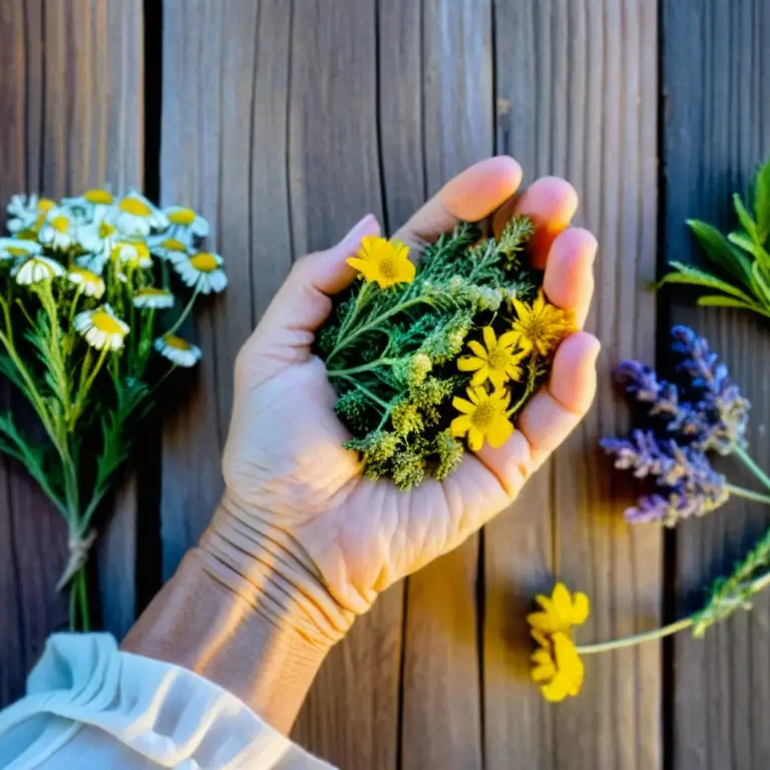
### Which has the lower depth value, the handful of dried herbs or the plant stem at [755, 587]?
the handful of dried herbs

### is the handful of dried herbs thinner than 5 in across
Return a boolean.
true

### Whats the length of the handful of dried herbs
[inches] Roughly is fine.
roughly 4 in

